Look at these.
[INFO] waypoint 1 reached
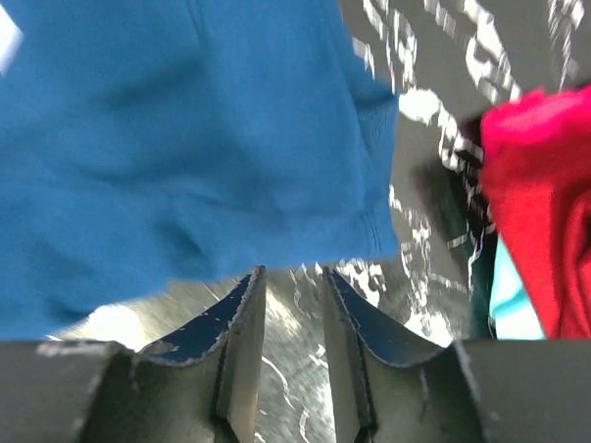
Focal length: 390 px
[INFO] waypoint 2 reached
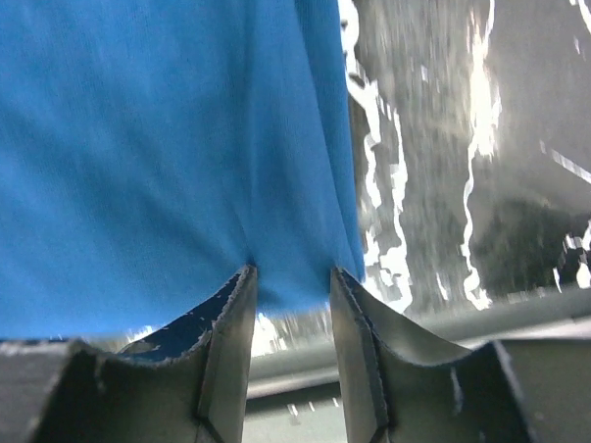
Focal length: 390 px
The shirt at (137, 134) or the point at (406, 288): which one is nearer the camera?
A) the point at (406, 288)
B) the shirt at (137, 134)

B) the shirt at (137, 134)

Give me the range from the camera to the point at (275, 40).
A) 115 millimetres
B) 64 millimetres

A) 115 millimetres

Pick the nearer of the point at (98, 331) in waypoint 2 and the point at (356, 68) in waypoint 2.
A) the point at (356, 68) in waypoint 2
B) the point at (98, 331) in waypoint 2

A) the point at (356, 68) in waypoint 2

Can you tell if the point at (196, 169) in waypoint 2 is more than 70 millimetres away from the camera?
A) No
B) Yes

B) Yes

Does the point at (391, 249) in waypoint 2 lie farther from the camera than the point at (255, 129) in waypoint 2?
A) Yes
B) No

A) Yes

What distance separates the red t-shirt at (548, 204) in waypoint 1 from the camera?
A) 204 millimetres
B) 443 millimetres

A) 204 millimetres

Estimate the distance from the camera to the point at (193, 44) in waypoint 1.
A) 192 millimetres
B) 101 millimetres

A) 192 millimetres

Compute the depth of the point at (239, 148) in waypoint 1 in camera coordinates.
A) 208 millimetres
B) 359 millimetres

A) 208 millimetres

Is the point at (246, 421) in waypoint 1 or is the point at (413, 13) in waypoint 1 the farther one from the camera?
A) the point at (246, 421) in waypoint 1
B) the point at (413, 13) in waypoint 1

B) the point at (413, 13) in waypoint 1

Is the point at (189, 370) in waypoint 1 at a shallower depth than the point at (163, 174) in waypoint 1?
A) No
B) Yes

B) Yes

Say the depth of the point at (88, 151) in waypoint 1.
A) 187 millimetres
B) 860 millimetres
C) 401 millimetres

A) 187 millimetres

